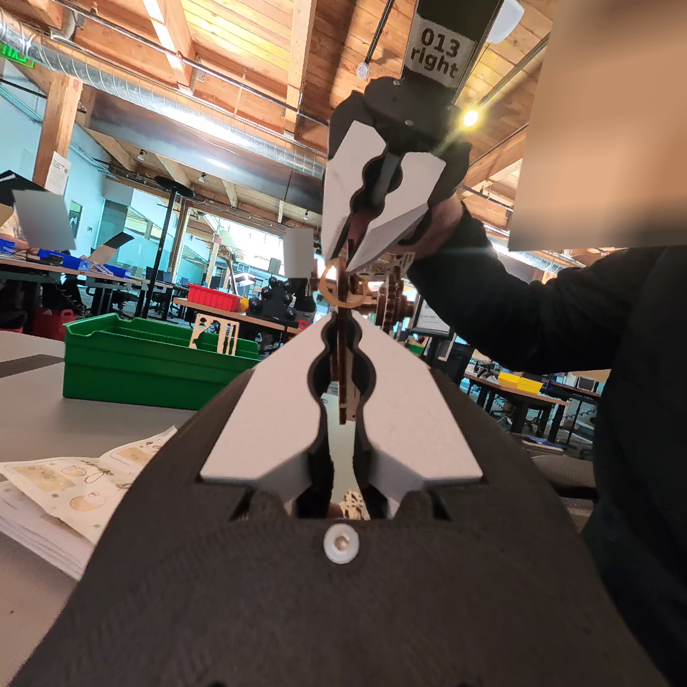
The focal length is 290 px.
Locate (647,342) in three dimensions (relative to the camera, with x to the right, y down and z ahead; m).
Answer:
(0.272, -0.001, 0.258)

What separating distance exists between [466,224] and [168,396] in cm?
46.5

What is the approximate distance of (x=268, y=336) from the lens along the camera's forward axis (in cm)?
337.4

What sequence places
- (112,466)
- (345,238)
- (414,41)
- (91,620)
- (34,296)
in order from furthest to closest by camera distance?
(34,296), (112,466), (414,41), (345,238), (91,620)

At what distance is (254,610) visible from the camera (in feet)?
0.138

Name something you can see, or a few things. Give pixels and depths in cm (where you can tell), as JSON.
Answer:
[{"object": "punched wooden sheet", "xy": [217, 334]}, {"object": "rubber band", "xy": [329, 284]}, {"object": "thin wooden plate", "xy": [341, 371], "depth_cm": 14.2}, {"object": "green bin", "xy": [149, 356], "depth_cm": 41.7}]

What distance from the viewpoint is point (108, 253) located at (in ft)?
9.956

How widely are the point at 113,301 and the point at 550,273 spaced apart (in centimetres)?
662.8

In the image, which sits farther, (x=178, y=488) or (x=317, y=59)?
(x=317, y=59)

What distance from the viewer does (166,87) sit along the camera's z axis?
10.376ft

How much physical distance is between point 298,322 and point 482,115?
316.8 cm

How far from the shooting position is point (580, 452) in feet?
10.526

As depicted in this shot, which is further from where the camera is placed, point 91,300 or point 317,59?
point 91,300

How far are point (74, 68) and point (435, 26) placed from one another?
4716 mm

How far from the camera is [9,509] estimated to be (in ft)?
0.671

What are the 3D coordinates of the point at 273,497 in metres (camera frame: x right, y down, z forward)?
(-0.014, 0.032, 0.059)

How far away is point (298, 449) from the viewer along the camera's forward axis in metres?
0.069

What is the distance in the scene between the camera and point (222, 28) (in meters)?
2.919
